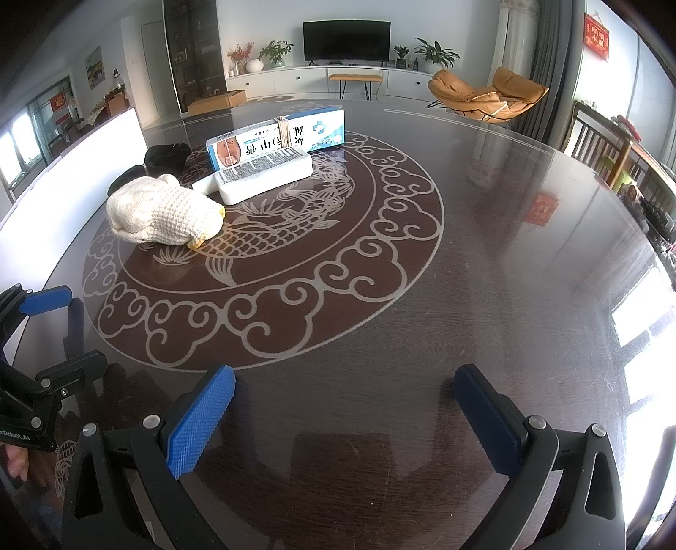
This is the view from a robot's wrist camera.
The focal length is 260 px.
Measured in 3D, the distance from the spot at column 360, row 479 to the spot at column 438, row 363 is 2.7in.
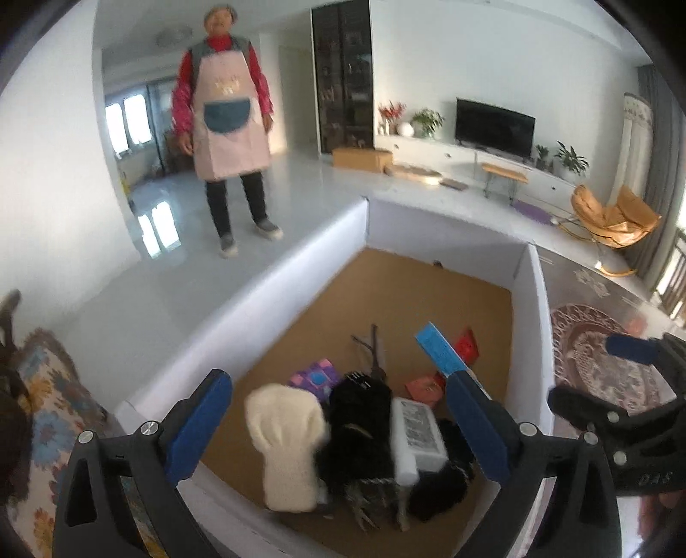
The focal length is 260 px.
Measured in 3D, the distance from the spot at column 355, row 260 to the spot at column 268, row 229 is 54.9in.
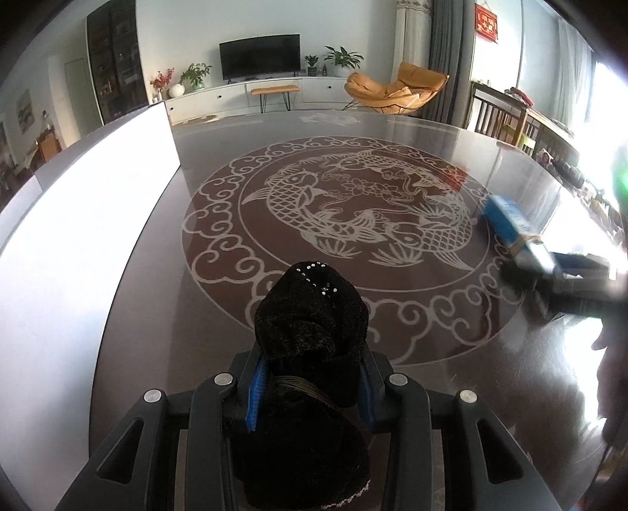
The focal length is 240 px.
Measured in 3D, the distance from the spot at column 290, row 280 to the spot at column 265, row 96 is 111.6in.
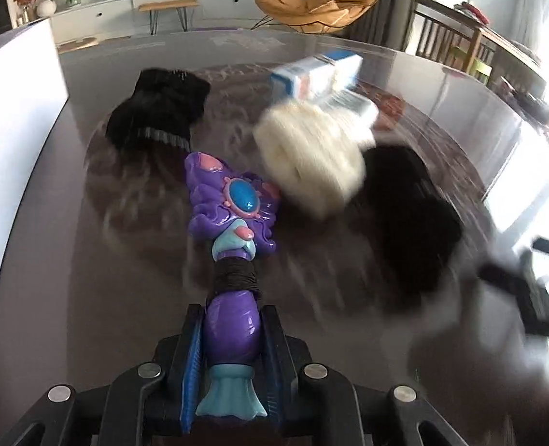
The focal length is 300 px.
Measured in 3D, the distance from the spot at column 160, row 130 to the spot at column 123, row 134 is 1.1in.
